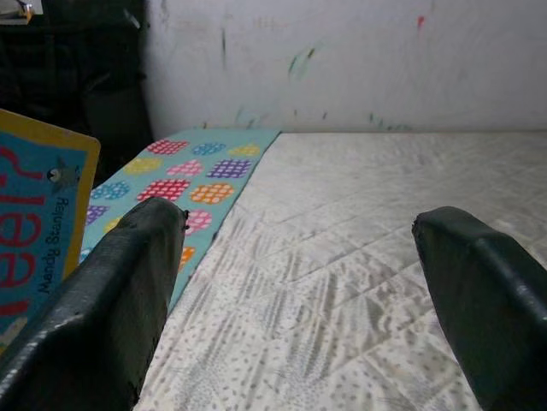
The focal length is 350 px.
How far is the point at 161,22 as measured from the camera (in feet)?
4.482

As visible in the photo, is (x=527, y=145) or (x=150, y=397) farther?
(x=527, y=145)

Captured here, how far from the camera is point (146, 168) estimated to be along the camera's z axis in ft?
3.842

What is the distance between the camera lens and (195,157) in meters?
1.235

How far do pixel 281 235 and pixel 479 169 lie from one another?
63.5cm

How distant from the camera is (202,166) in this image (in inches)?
45.47

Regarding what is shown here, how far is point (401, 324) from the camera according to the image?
1.755ft

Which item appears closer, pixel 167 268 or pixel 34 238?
pixel 167 268

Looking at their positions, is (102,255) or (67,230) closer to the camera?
(102,255)

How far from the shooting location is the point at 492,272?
69 millimetres

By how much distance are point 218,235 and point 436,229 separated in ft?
2.397

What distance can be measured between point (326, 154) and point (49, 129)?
1.018 meters

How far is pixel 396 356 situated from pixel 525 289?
487 millimetres

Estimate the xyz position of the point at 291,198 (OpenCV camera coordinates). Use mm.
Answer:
(46, -9, 929)

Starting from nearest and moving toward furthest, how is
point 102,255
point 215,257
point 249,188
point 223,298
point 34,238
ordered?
1. point 102,255
2. point 34,238
3. point 223,298
4. point 215,257
5. point 249,188

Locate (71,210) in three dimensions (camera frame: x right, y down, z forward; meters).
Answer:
(-0.145, 0.006, 0.247)

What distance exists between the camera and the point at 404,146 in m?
1.198

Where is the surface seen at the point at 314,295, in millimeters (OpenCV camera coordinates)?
(70, 164, 604)

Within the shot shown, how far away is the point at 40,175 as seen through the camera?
22.7 cm

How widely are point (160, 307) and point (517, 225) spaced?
2.813ft

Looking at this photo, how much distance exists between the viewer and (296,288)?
0.623 meters

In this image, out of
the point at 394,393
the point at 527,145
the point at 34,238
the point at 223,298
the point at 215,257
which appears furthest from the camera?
the point at 527,145

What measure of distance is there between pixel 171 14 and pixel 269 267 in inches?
45.31
